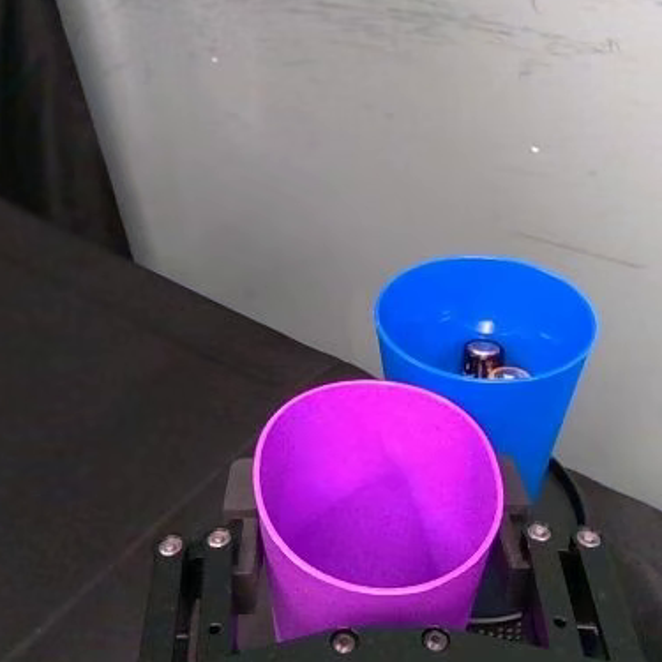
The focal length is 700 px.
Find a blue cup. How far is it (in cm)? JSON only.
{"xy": [442, 306], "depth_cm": 23.1}
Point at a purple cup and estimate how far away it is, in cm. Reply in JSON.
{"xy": [376, 475], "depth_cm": 15.2}
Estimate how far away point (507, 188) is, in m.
0.661
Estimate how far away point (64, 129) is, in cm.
90.4
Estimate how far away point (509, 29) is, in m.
0.589
